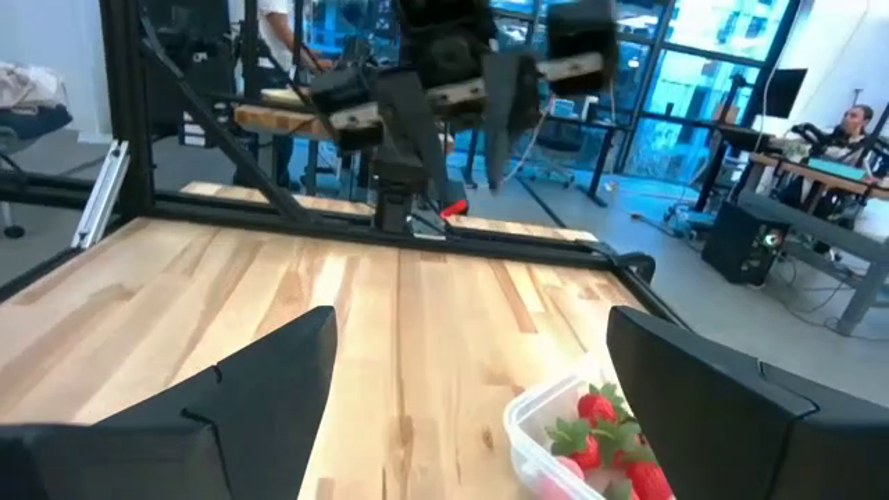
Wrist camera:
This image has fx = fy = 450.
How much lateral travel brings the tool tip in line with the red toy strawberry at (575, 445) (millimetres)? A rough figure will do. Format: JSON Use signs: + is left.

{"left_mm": -89}

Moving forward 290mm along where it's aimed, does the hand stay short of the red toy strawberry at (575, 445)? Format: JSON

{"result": false}

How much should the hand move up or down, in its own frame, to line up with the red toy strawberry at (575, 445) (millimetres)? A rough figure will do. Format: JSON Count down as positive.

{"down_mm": 202}

